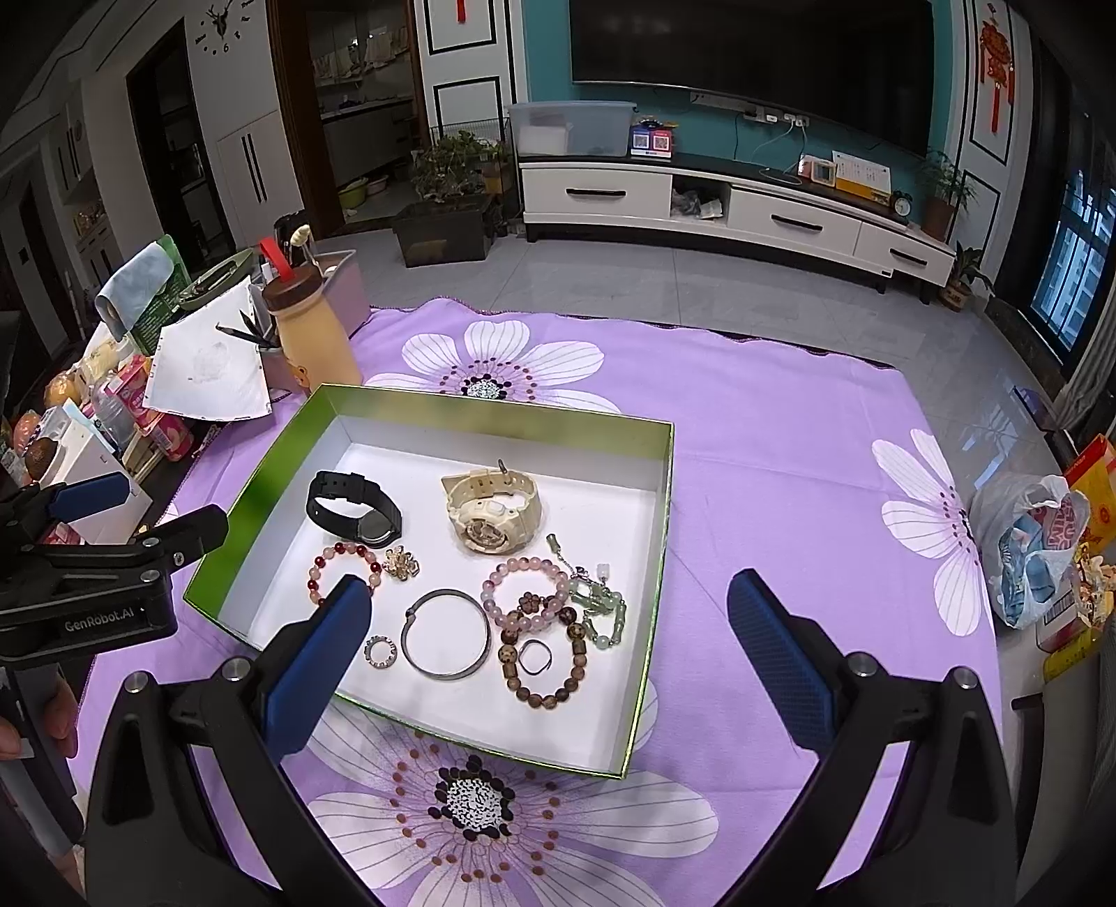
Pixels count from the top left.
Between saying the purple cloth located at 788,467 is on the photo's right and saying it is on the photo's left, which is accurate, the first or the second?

The first.

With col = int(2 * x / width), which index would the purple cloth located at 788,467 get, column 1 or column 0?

Column 1.

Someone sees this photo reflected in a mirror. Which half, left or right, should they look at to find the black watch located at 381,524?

Right.

